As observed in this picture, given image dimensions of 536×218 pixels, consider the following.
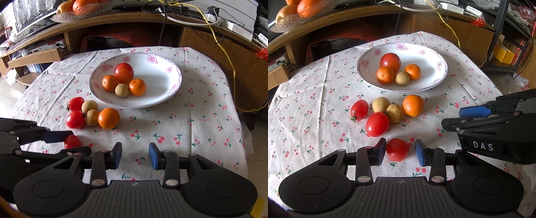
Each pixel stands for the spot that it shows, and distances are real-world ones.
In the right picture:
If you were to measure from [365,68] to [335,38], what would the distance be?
9.15 inches

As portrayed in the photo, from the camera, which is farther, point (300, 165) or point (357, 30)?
point (357, 30)

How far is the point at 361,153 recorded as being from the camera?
9.1cm

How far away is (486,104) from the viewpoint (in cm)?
14.2

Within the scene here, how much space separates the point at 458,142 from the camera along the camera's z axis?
171mm

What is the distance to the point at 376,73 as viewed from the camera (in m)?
0.208

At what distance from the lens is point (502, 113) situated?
0.126 metres

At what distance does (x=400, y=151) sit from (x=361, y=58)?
7.92 inches

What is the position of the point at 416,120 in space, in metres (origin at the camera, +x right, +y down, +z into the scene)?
(0.022, 0.012, 0.191)

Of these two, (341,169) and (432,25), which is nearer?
(341,169)

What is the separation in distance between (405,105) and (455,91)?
0.401 feet

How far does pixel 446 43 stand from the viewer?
0.346m

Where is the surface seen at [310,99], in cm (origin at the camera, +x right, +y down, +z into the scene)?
(-18.9, -2.8, 20.7)

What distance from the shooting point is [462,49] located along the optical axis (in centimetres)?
43.4

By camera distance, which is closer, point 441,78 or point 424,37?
point 441,78

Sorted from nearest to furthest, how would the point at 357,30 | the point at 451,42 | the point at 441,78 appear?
the point at 441,78, the point at 357,30, the point at 451,42

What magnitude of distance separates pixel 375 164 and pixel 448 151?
10.9 cm

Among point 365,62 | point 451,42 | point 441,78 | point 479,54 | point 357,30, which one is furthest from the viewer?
point 479,54

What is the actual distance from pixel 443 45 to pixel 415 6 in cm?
15.9

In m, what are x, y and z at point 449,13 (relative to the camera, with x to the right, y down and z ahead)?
(0.171, -0.355, 0.317)

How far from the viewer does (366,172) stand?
0.224ft

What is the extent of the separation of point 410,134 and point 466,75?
0.209 meters

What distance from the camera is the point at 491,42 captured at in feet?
1.496
